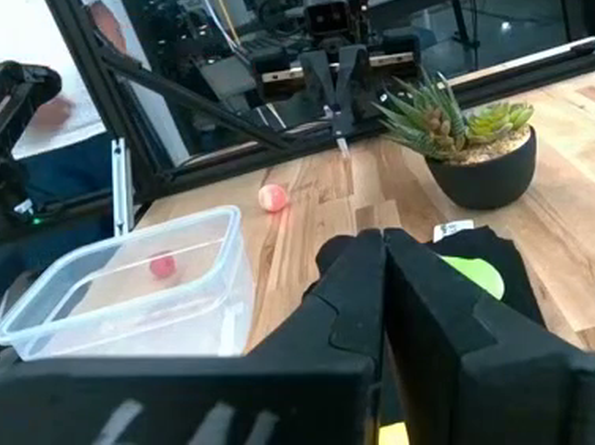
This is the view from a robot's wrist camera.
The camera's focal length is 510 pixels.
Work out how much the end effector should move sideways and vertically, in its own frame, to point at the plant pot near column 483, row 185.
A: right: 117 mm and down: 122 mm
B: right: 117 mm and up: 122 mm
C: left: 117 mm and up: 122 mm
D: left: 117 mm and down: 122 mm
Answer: A
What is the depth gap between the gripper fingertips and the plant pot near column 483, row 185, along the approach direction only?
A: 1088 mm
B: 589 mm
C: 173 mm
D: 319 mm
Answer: D
